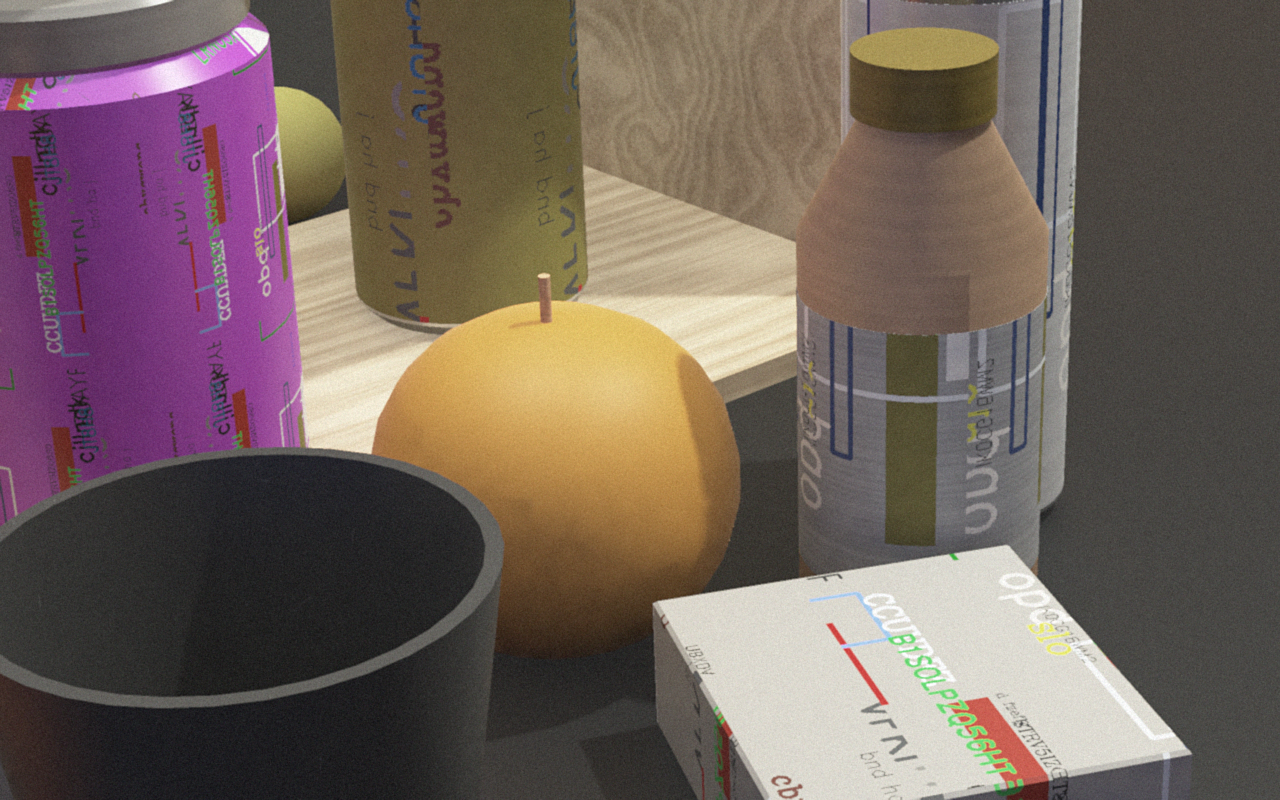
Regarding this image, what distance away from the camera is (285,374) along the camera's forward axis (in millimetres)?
590

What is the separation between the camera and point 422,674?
14.67 inches

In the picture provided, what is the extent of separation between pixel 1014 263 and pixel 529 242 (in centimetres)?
20.7

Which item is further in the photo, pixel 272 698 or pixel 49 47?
pixel 49 47

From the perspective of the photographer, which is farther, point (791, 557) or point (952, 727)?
point (791, 557)

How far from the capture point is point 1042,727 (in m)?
0.456

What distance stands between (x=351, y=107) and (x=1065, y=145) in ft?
0.691

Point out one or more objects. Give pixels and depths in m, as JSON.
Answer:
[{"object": "bottle", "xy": [920, 319], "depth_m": 0.503}]

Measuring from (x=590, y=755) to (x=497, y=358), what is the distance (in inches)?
3.26

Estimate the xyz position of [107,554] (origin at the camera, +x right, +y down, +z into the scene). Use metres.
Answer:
(-0.091, 0.026, 0.427)

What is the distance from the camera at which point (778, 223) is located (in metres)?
0.751

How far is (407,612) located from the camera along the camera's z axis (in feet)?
1.415

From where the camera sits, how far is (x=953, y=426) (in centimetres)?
51.3

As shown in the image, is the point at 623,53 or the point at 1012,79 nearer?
the point at 1012,79

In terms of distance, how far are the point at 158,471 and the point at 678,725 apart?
12.5 cm

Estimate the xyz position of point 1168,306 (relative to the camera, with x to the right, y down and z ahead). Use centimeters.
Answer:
(15.0, -2.6, 71.2)

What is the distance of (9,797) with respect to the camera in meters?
0.501

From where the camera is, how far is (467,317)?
684 millimetres
